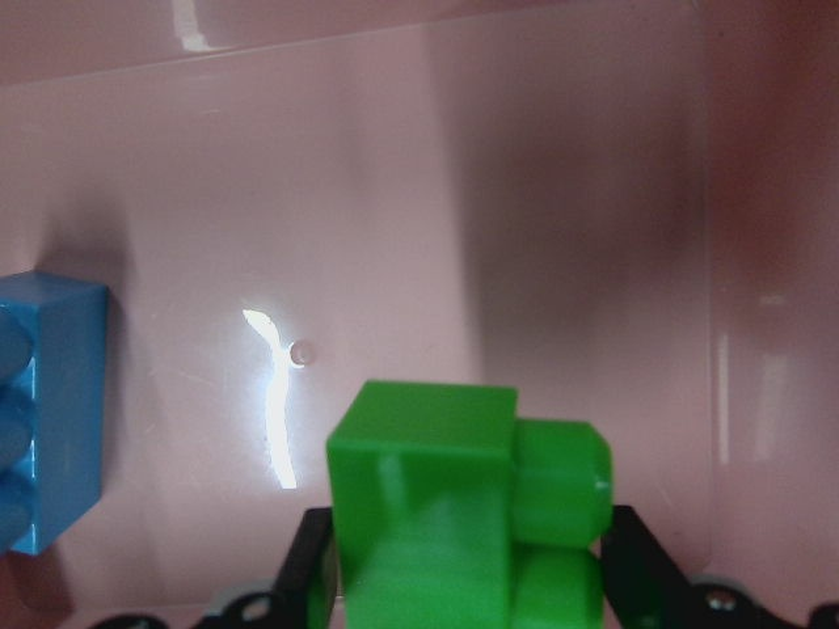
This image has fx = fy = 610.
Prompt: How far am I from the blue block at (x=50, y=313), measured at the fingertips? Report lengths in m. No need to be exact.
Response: 0.16 meters

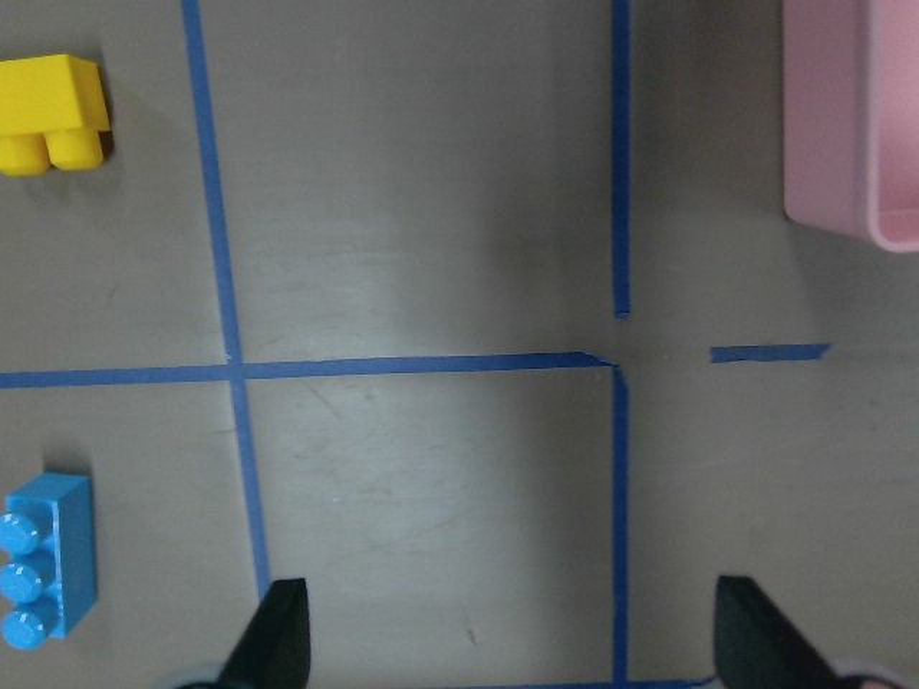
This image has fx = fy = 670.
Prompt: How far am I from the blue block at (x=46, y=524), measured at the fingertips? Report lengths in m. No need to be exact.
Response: 0.36 meters

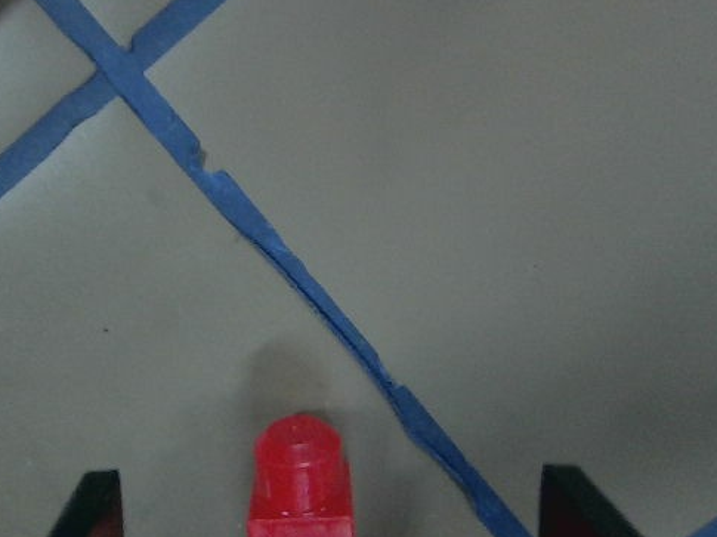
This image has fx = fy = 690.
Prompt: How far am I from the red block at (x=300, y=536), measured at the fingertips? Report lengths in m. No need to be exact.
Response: 0.05 meters

